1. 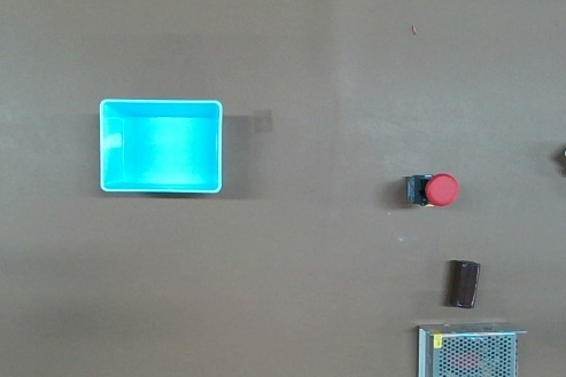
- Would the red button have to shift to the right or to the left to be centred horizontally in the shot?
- Left.
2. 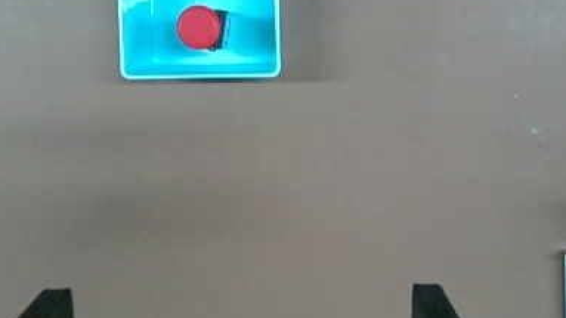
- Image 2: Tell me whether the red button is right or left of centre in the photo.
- Left.
